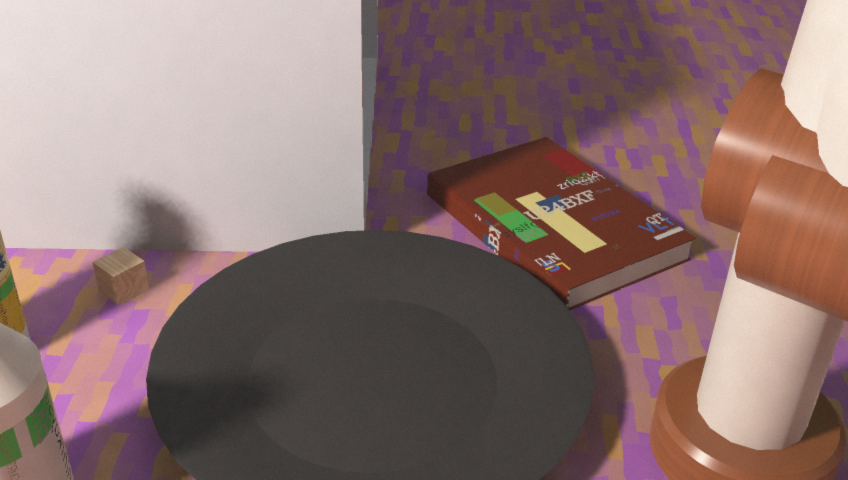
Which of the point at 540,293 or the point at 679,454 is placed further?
the point at 540,293

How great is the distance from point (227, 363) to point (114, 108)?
0.187 meters

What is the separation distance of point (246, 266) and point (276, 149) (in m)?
0.081

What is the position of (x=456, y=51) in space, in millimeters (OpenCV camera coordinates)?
(34, -195, 997)

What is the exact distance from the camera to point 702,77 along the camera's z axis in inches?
37.81

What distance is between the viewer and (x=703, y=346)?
625 mm

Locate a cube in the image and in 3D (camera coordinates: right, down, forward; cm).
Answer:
(121, 275), at (-20.0, 2.3, 63.5)

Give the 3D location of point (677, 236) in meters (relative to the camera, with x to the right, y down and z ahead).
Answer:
(0.182, -0.003, 0.693)

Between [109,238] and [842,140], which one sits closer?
[842,140]

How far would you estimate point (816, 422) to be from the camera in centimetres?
52.2

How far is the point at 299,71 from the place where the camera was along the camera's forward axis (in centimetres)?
61.8

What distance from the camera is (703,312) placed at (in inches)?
25.73

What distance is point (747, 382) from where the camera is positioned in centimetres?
48.5

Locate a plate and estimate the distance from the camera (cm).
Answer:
[370,365], 59.6 cm

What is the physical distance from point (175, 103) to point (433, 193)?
0.720 ft

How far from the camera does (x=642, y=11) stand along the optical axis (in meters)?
1.102

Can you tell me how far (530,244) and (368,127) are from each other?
0.722 feet

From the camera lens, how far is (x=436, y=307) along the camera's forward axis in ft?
2.111

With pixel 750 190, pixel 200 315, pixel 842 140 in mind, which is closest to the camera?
pixel 842 140
